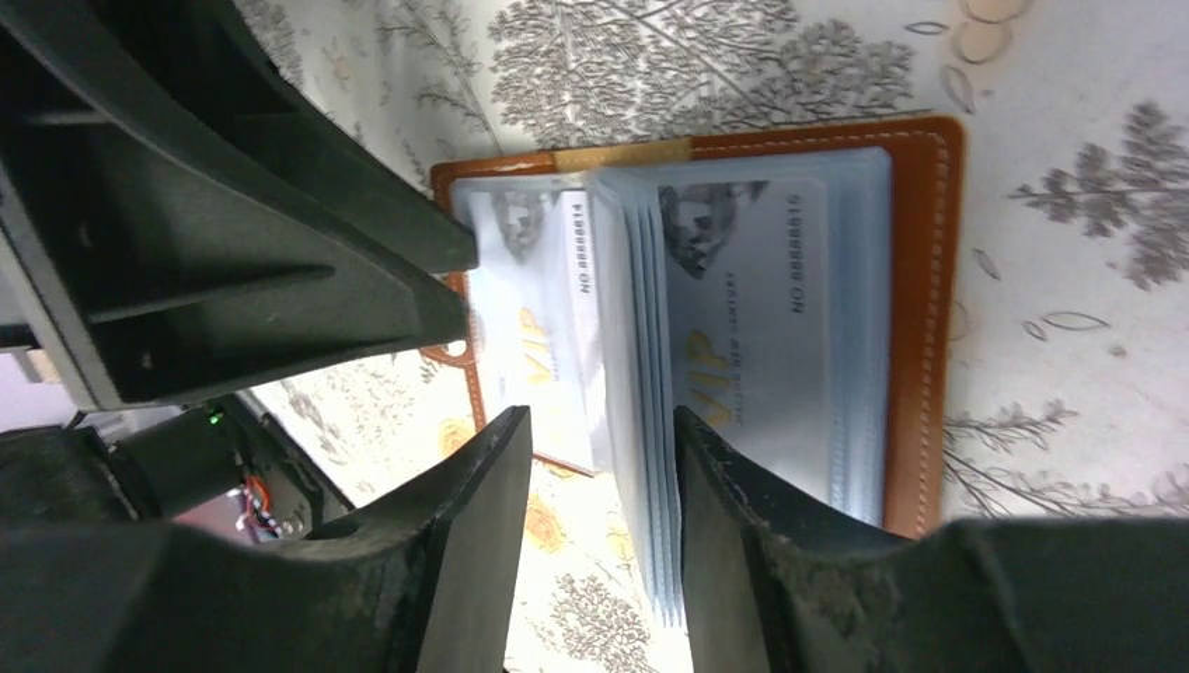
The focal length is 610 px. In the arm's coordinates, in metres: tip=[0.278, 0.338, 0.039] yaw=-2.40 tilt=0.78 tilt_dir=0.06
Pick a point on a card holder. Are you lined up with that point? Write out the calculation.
Card holder: pixel (923, 140)
Going straight down, the gripper lands at: (616, 405)
Error right in the image ≈ 0.055 m
Error up in the image ≈ 0.065 m
Image right, in the arm's axes = (cos(yaw), sin(yaw)) = (cos(-2.40), sin(-2.40)) = (-0.737, -0.675)
Image up, in the arm's axes = (-sin(yaw), cos(yaw)) = (0.675, -0.737)
Move = error right × image right + error up × image up = 0.055 × (-0.737, -0.675) + 0.065 × (0.675, -0.737) = (0.003, -0.085) m
Goal = tip + move = (0.278, 0.338) + (0.003, -0.085) = (0.281, 0.253) m
Length of the move = √(0.003² + (-0.085)²) = 0.085 m
Lined up (within 0.02 m)? 0.085 ≥ 0.02, so no
